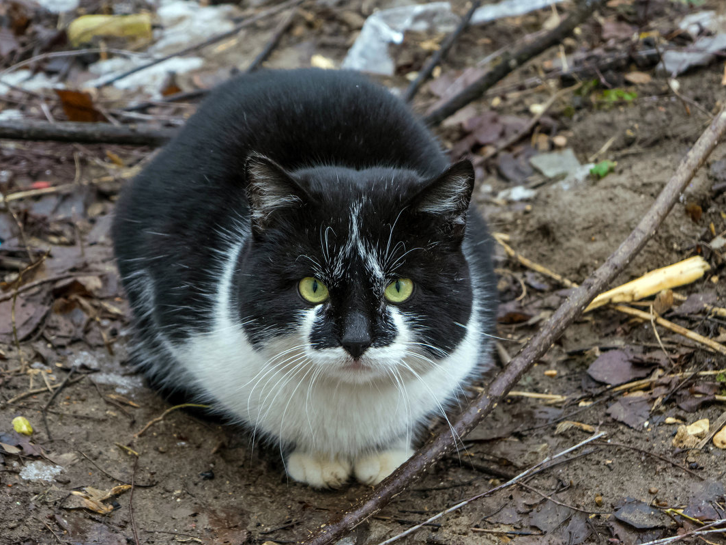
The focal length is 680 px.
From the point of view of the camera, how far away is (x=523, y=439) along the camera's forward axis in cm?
256

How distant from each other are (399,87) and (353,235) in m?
3.06

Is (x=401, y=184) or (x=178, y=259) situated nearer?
(x=401, y=184)

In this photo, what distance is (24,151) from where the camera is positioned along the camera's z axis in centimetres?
427

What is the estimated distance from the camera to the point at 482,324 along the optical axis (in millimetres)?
2593

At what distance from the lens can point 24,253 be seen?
3456mm

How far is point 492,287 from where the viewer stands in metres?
2.81

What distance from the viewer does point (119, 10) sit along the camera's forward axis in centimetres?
578

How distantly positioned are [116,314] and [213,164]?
1.13 meters

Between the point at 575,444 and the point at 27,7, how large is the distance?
18.1 feet

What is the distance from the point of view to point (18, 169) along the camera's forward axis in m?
4.10

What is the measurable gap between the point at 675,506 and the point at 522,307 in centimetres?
135

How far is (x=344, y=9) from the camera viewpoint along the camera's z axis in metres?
5.54

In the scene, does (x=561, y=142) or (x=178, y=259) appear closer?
(x=178, y=259)

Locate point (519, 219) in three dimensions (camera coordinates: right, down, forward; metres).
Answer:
(0.84, -0.28, 3.64)

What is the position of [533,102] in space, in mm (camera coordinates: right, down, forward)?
(1085, -1084, 4346)

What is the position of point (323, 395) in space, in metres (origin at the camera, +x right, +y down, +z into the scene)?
(-0.13, 0.41, 2.28)

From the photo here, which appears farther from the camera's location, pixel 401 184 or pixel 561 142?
pixel 561 142

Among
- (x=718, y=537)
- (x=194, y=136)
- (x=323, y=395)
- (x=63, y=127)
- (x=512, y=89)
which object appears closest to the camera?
(x=718, y=537)

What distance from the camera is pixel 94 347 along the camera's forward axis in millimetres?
3078

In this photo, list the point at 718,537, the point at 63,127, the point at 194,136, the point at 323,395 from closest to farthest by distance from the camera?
the point at 718,537 < the point at 323,395 < the point at 194,136 < the point at 63,127

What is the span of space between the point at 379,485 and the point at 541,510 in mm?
533

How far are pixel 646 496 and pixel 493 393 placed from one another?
549 millimetres
